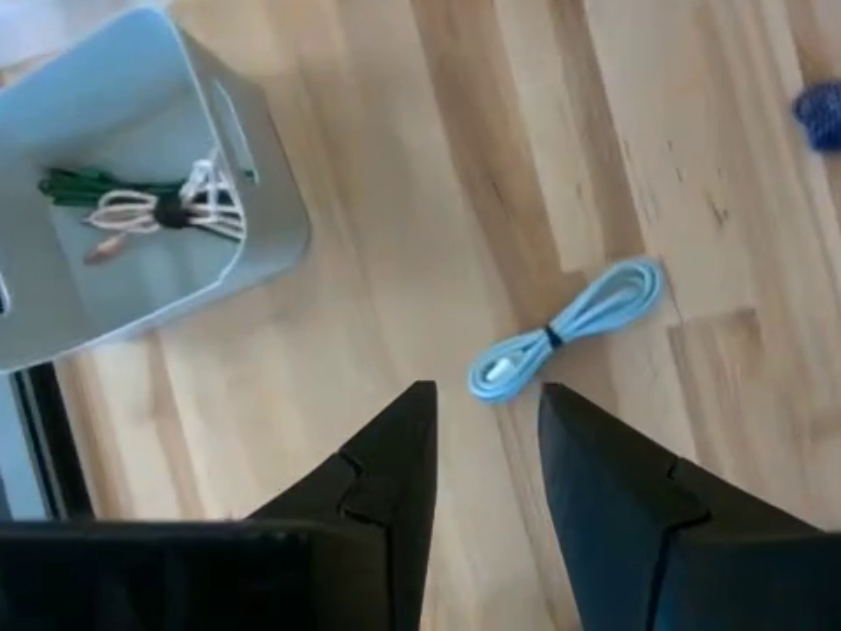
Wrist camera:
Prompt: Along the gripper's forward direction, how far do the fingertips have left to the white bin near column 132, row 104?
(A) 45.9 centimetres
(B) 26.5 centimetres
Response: (B) 26.5 centimetres

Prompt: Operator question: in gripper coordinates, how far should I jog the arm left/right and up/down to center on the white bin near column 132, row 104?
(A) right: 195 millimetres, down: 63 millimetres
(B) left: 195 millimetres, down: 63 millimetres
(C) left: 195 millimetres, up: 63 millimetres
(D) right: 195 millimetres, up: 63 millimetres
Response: (C) left: 195 millimetres, up: 63 millimetres

